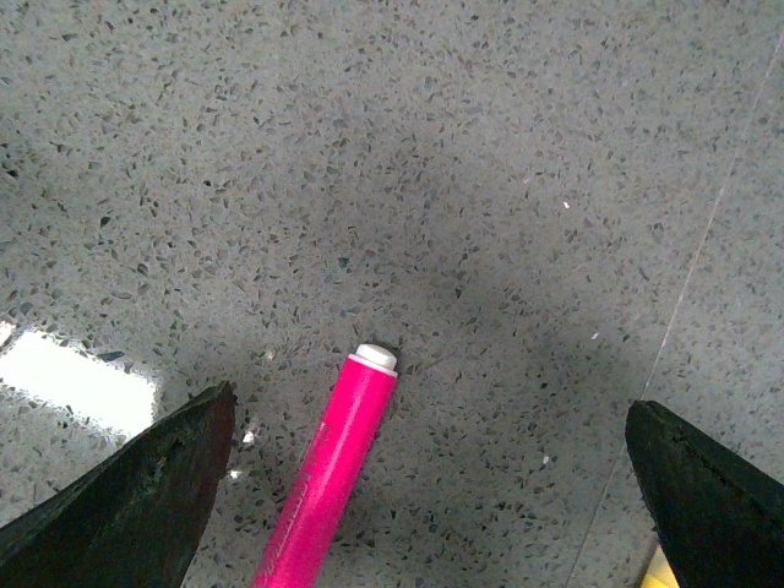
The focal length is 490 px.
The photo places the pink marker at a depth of 4.7 in.
